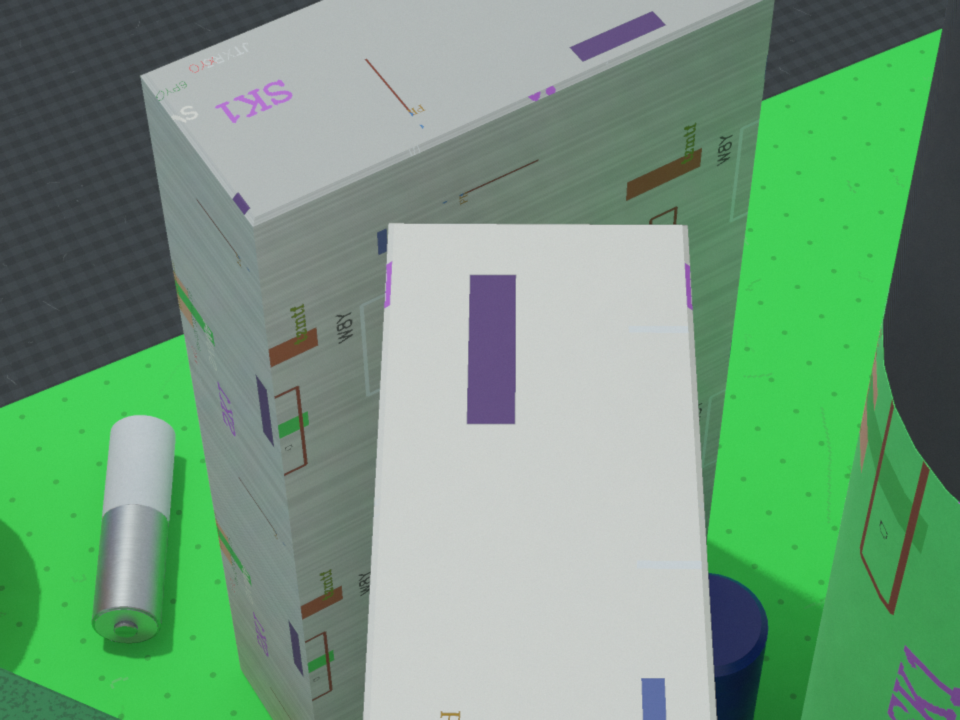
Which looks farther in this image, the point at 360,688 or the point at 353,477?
the point at 360,688

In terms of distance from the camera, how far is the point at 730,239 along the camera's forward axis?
15.57 inches

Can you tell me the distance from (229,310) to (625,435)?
0.091 meters

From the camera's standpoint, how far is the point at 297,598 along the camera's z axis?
401 millimetres

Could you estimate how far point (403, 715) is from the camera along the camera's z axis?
0.263 m

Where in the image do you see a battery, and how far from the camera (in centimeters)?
(134, 530), 48.2 centimeters

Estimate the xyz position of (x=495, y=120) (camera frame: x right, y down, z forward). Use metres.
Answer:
(0.002, -0.035, 0.338)

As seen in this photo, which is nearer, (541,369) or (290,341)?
(541,369)

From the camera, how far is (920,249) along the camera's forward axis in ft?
0.993

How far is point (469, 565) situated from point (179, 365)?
26.2 cm

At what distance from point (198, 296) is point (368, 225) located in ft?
0.145

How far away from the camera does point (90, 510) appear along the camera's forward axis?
503 mm

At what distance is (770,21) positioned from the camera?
1.174ft

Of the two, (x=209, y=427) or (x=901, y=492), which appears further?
(x=209, y=427)

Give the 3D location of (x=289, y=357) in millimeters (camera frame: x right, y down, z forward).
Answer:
(-29, 0, 350)

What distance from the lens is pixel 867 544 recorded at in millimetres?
349

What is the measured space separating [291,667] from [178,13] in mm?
1344

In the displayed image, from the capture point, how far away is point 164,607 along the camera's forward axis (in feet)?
1.598
